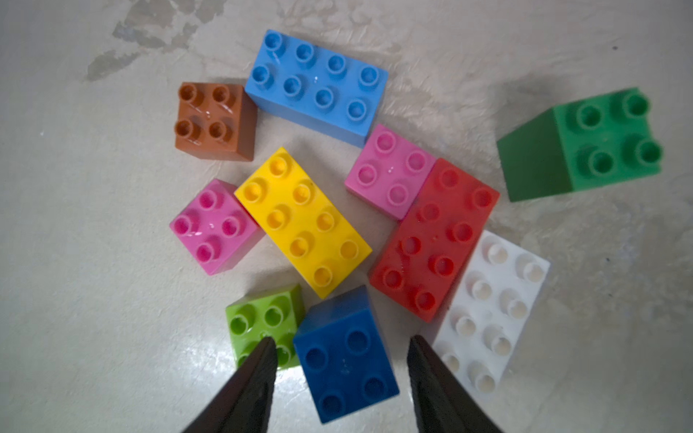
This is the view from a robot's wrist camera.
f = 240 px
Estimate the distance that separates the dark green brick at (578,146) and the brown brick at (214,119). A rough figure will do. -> The distance is about 6 in.
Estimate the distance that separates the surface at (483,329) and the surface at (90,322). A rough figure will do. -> The distance is about 8 in.
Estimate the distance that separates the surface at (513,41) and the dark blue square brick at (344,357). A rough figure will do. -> The distance is about 7 in.
